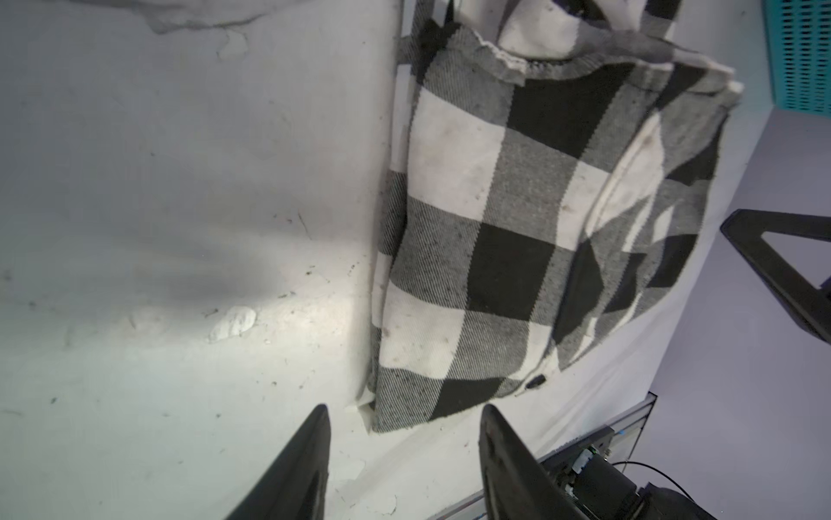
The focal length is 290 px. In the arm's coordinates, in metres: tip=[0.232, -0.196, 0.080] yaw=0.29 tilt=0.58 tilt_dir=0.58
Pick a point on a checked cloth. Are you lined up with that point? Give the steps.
Checked cloth: pixel (558, 132)
Going straight down, the gripper lands at: (337, 330)
Offset right in the picture ≈ 0.083 m
Offset up in the picture ≈ 0.087 m
Picture right, in the arm's axes = (cos(yaw), sin(yaw)) = (cos(0.29), sin(0.29)) = (0.958, 0.286)
Picture up, in the arm's axes = (-sin(yaw), cos(yaw)) = (-0.286, 0.958)
Move = offset right × picture right + offset up × picture up = 0.083 × (0.958, 0.286) + 0.087 × (-0.286, 0.958) = (0.055, 0.107) m
Goal = tip + move = (0.232, -0.196) + (0.055, 0.107) = (0.287, -0.089) m
Distance to move = √(0.055² + 0.107²) = 0.120 m
Lined up (within 0.02 m)? 0.120 ≥ 0.02, so no
